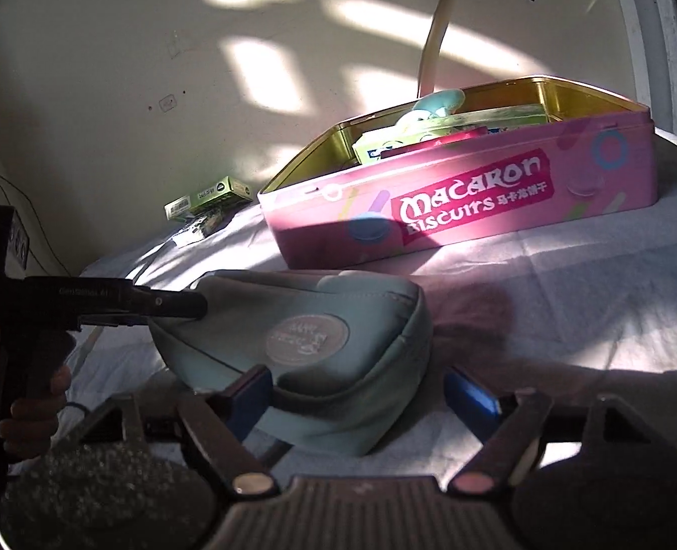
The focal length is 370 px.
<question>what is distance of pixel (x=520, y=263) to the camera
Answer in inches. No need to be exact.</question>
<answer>8in</answer>
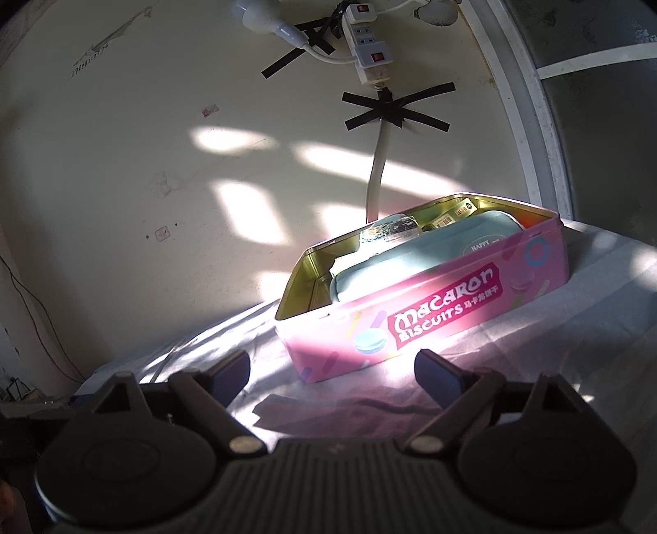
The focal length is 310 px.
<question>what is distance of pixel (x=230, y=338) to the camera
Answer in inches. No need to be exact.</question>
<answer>19in</answer>
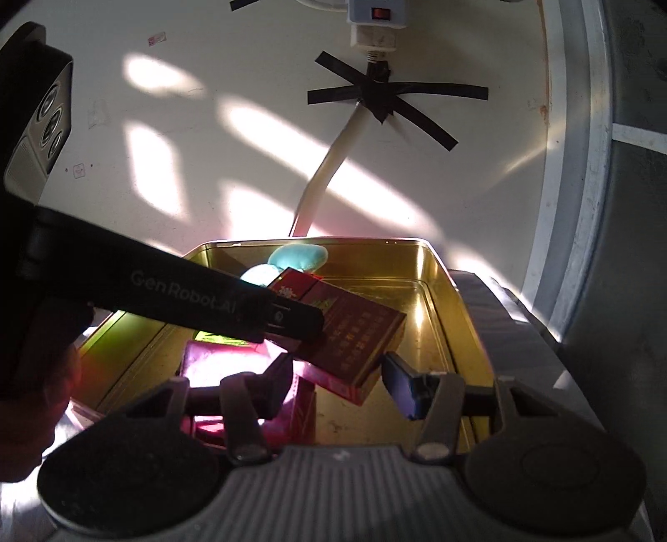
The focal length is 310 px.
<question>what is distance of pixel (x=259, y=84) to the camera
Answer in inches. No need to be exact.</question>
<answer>13in</answer>
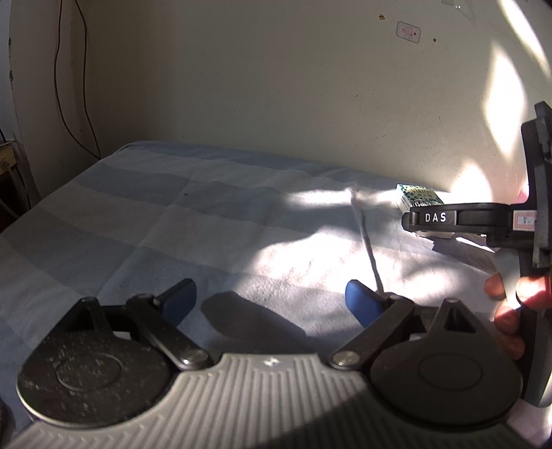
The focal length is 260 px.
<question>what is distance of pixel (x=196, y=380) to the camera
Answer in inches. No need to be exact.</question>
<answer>2in</answer>
